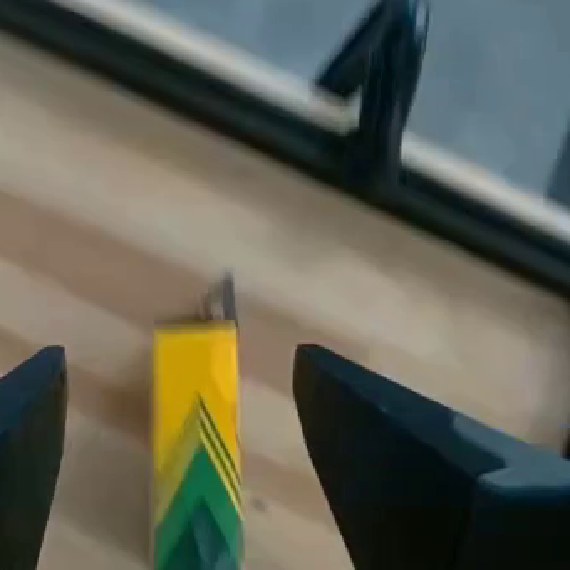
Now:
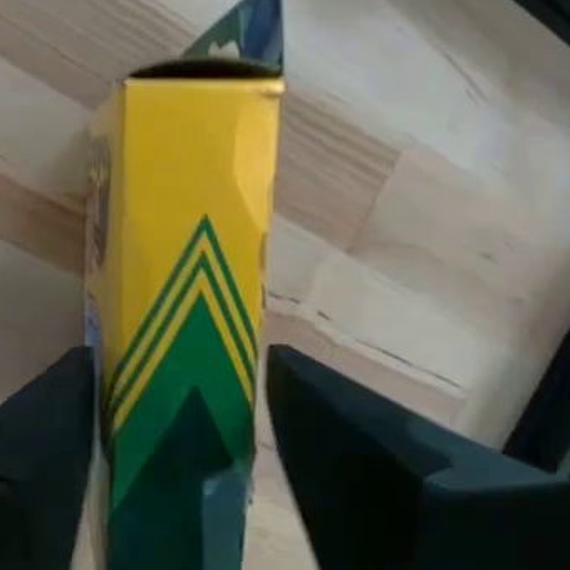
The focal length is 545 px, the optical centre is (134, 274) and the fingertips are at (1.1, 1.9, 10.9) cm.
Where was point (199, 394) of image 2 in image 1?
[204, 500]
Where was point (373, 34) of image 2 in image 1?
[335, 274]
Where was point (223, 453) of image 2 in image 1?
[221, 534]
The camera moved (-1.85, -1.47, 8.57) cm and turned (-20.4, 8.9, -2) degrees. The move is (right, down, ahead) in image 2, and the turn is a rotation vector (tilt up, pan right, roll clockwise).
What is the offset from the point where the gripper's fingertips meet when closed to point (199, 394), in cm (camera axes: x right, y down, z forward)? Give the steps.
Match in image 1: (204, 500)
Lens distortion: small
Without the rotation = (204, 500) rotated by (20.4, -8.9, 2) degrees = (112, 294)
Shift in y = 294 − 394 = -100 px
Pixels from centre = 294 − 274 = 20 px
Depth = (focal length × move down − pixels from centre × move ahead) / shift = (545 × (-1.47) − 20 × 8.57) / (-100) = (-801.15 − 171.4) / (-100) = -972.55 / (-100) = 9.7 cm
Right of the camera = (x − centre x) × depth / focal length = (199 − 134) × 9.7 / 545 = 1.2 cm
Down from the camera = (y − centre y) × depth / focal length = (394 − 274) × 9.7 / 545 = 2.1 cm
Offset = (right, down, depth) − fingertips = (1.2, 2.1, 9.7) − (1.1, 1.9, 10.9) = (0.1, 0.2, -1.2) cm
Is that point where the fingertips would close? yes
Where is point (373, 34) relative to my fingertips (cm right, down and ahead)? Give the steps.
Match in image 1: (335, 274)
Lens distortion: small
Without the rotation = (335, 274) rotated by (20.4, -8.9, 2) degrees = (255, 82)
Shift in x = 255 − 373 = -118 px
Pixels from centre = 255 − 134 = 121 px
Depth = (focal length × move right − pixels from centre × move ahead) / shift = (545 × (-1.85) − 121 × 8.57) / (-118) = (-1008.25 − 1036.97) / (-118) = -2045.22 / (-118) = 17.3 cm
Right of the camera = (x − centre x) × depth / focal length = (373 − 134) × 17.3 / 545 = 7.6 cm
Down from the camera = (y − centre y) × depth / focal length = (34 − 274) × 17.3 / 545 = -7.6 cm
Offset = (right, down, depth) − fingertips = (7.6, -7.6, 17.3) − (1.1, 1.9, 10.9) = (6.5, -9.5, 6.4) cm
Is that point where the fingertips would close? no
